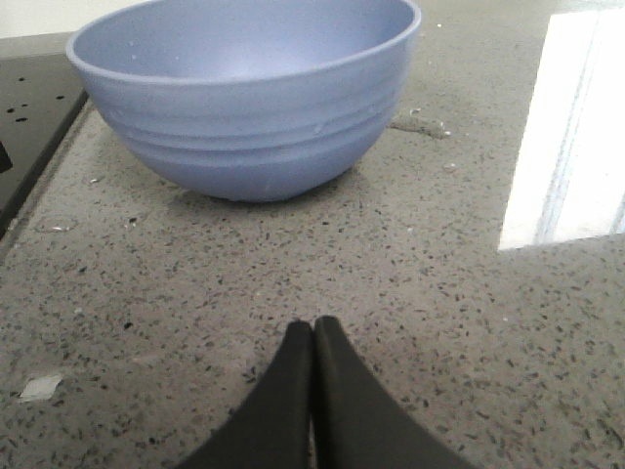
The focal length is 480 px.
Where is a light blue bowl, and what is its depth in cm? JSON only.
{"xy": [245, 98], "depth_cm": 15.5}
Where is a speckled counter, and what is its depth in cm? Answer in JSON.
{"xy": [439, 323], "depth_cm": 16.3}
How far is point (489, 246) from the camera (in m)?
0.193
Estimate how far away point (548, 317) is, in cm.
16.3
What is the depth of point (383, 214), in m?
0.214
